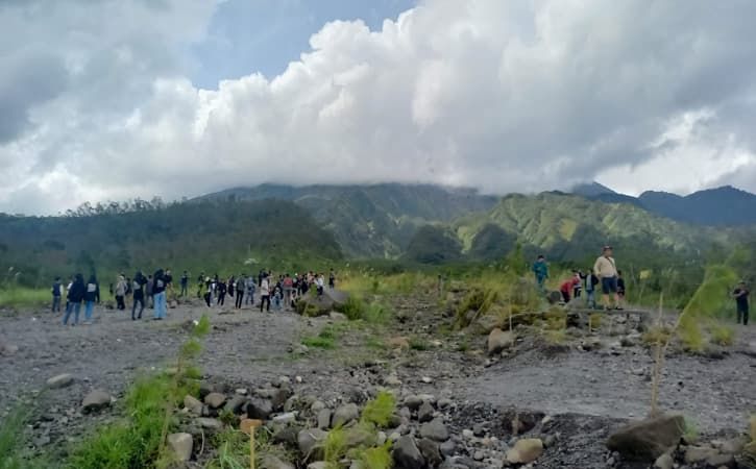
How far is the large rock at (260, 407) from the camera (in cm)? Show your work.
Endpoints: (245, 408), (273, 408)
Real size: about 35.4 cm
Size in pixels = 273 - 245 = 28 px
Focal length: about 590 px
Depth = focal length * real size / size in pixels = 590 * 35.4 / 28 = 745.9 cm
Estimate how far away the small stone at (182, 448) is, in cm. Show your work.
Endpoints: (180, 432), (180, 461)
Real size: about 31.2 cm
Size in pixels = 461 - 432 = 29 px
Depth = focal length * real size / size in pixels = 590 * 31.2 / 29 = 634.8 cm
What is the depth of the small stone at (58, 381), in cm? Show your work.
Endpoints: (46, 384), (73, 377)
Real size: about 41.4 cm
Size in pixels = sqrt((73 - 46)^2 + (384 - 377)^2) = 28 px
Depth = focal length * real size / size in pixels = 590 * 41.4 / 28 = 872.4 cm
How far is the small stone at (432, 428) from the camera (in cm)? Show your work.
Endpoints: (419, 430), (448, 430)
Real size: about 36.7 cm
Size in pixels = 448 - 419 = 29 px
Depth = focal length * real size / size in pixels = 590 * 36.7 / 29 = 746.7 cm
